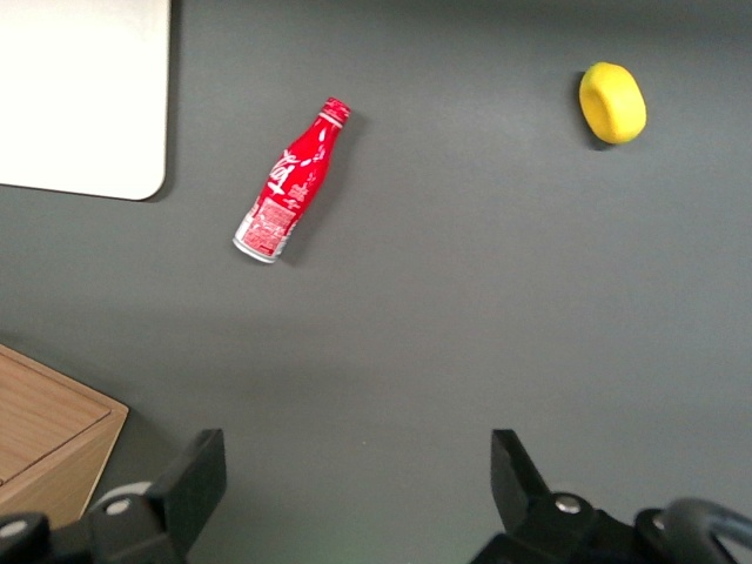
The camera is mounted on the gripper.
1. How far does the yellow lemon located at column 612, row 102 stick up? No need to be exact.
About 5 centimetres
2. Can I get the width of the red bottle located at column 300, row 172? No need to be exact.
About 5 centimetres
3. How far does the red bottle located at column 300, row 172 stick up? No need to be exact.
About 5 centimetres
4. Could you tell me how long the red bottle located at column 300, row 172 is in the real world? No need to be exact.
About 19 centimetres
